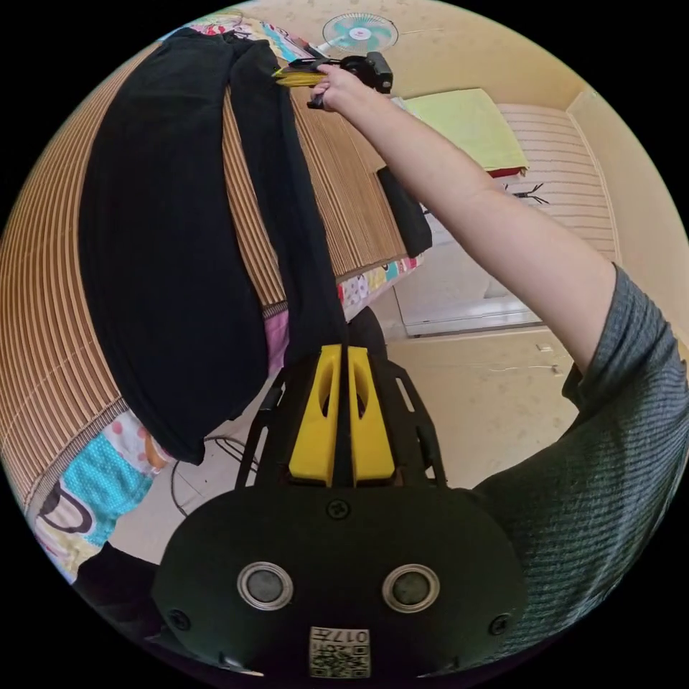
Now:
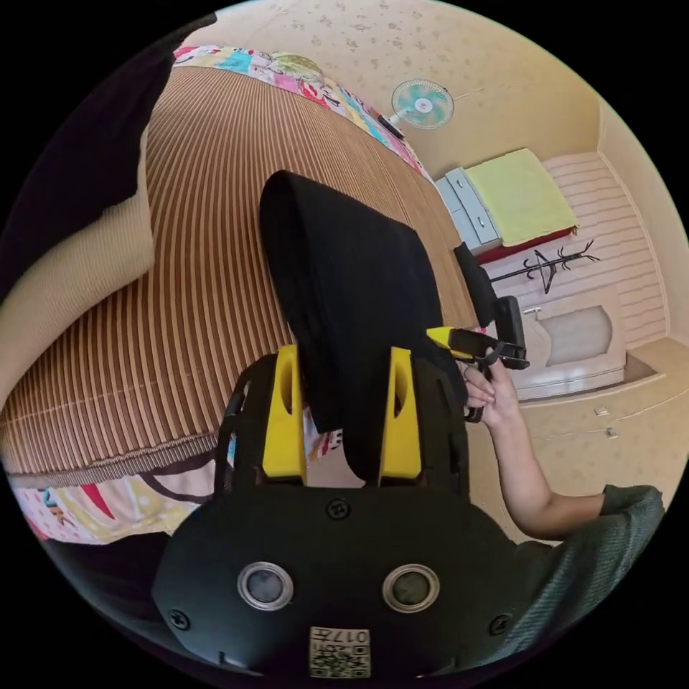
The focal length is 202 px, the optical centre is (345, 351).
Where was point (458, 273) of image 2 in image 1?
[380, 199]
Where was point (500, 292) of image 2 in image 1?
[436, 225]
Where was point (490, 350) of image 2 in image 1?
moved
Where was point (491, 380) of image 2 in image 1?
moved
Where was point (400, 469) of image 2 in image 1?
on the gripper
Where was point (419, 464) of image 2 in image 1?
on the gripper
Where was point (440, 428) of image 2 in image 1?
on the gripper
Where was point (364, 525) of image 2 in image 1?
on the gripper
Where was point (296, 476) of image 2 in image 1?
on the gripper
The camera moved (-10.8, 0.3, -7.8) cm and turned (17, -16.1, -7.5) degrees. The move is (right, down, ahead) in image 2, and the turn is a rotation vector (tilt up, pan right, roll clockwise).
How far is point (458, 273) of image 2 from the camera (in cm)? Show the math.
Same point in image 1: (380, 199)
Lens distortion: too large to triangulate
Depth by eye ≈ 70.5 cm
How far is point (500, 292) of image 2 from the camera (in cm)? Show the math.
Same point in image 1: (436, 225)
Lens distortion: too large to triangulate
Depth by eye ≈ 183.5 cm
